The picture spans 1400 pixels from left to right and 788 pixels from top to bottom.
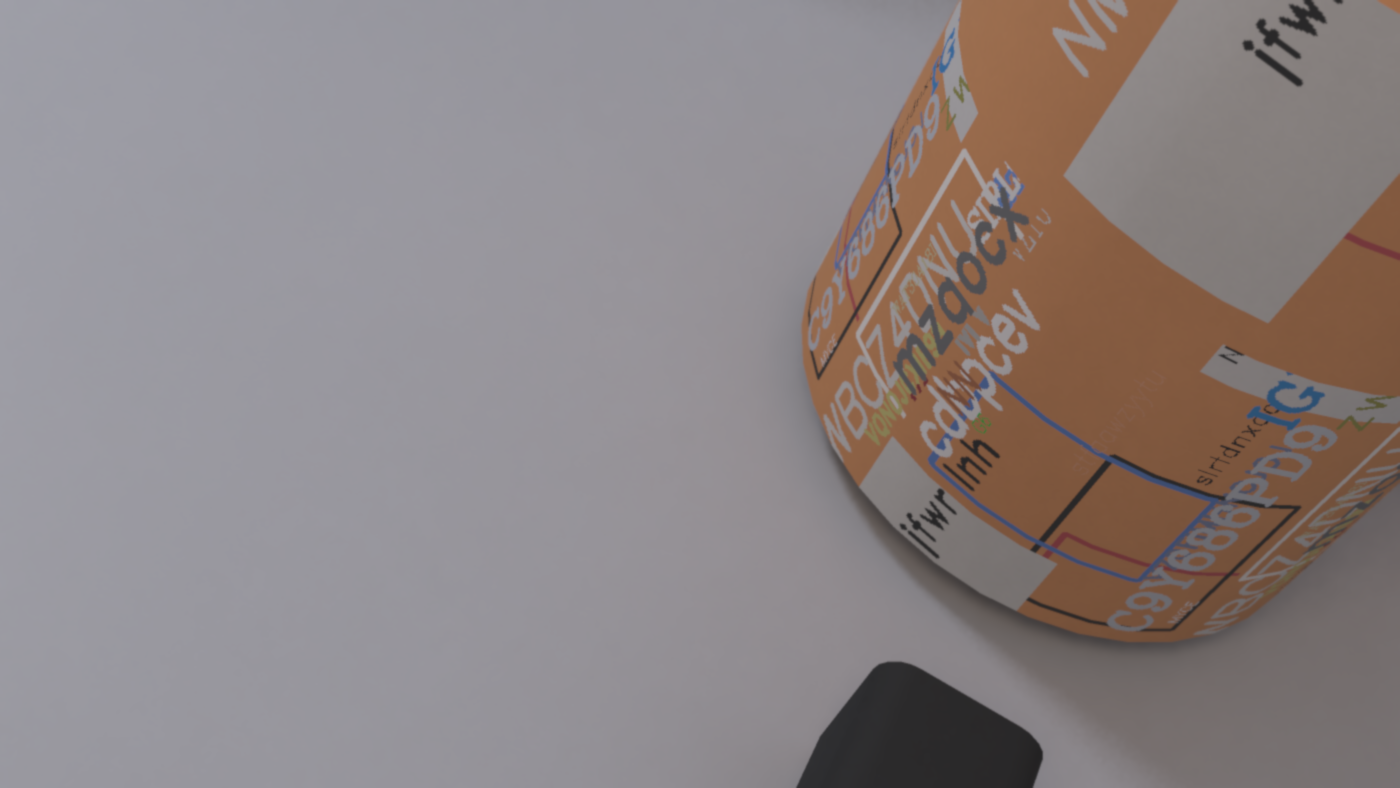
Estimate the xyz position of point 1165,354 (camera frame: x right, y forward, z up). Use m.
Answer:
(0.054, 0.188, 0.005)

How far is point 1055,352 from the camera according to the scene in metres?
0.197

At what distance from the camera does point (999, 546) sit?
220mm

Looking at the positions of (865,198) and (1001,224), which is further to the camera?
(865,198)

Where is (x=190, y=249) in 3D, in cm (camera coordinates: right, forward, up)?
(-7.2, 23.0, 2.0)

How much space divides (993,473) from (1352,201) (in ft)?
0.204

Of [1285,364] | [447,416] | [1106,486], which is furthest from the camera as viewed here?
[447,416]

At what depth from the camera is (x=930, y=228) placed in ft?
0.682

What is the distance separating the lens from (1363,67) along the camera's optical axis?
157 mm

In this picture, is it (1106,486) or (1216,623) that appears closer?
(1106,486)

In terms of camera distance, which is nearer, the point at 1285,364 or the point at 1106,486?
the point at 1285,364

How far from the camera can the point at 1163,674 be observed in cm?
23.6

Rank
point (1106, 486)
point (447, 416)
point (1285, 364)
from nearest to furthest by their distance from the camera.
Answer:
point (1285, 364) < point (1106, 486) < point (447, 416)

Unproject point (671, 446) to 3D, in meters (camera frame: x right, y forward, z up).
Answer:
(-0.004, 0.235, -0.008)

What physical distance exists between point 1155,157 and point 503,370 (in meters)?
0.100

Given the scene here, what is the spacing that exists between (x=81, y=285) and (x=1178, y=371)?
0.144m

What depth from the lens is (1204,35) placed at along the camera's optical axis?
0.165 metres

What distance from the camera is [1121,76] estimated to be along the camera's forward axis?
17.5 centimetres

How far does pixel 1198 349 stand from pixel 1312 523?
0.133 ft

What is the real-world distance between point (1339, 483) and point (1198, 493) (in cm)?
1.8

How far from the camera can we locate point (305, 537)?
20.8 cm

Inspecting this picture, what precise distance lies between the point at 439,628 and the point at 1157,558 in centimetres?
9.3

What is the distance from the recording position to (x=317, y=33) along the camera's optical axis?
265 mm
